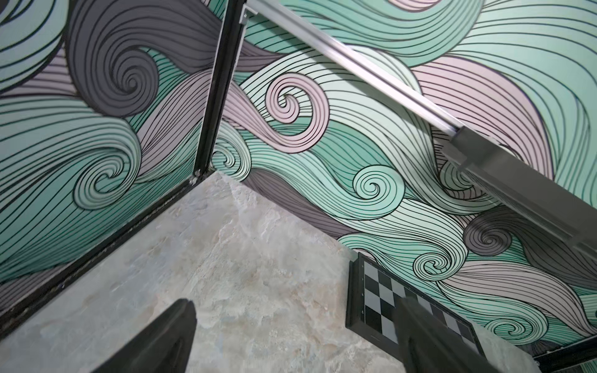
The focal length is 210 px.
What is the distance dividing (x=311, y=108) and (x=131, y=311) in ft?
1.556

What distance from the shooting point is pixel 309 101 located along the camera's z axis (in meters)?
0.484

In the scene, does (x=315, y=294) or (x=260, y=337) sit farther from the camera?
(x=315, y=294)

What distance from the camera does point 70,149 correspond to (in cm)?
26.8

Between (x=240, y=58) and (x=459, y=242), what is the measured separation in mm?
700

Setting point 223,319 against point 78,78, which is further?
point 223,319

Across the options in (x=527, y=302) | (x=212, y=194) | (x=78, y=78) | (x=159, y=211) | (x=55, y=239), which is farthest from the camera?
(x=527, y=302)

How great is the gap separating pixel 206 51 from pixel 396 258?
0.686 m

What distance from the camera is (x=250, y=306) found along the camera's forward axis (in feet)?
1.219

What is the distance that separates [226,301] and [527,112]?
640 mm

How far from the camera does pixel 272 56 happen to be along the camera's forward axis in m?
0.461

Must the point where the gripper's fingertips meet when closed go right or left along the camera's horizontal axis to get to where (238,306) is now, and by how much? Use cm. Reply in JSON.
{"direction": "left", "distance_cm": 9.8}

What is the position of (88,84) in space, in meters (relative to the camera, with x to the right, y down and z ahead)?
(-0.254, -0.121, 0.257)

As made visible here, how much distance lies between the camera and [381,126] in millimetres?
471

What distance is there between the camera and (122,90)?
0.298 m

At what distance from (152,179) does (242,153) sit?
0.737 ft

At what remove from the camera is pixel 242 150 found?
58.7 cm

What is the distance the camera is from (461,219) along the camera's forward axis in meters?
0.524

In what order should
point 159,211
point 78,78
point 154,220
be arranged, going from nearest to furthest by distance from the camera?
point 78,78 < point 154,220 < point 159,211

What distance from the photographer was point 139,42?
0.955 feet

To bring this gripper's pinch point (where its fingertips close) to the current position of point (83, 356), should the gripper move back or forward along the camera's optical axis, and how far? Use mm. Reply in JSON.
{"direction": "forward", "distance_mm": 152}

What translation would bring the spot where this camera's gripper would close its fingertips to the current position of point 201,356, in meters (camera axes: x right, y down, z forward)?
(-0.132, 0.170, 0.200)

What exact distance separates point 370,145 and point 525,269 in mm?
512

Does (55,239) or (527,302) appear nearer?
(55,239)

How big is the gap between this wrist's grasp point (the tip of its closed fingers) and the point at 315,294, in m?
0.392

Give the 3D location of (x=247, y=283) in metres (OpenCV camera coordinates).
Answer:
(-0.090, 0.168, 0.399)

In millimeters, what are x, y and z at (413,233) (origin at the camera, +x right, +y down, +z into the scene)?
(326, 113, 577)
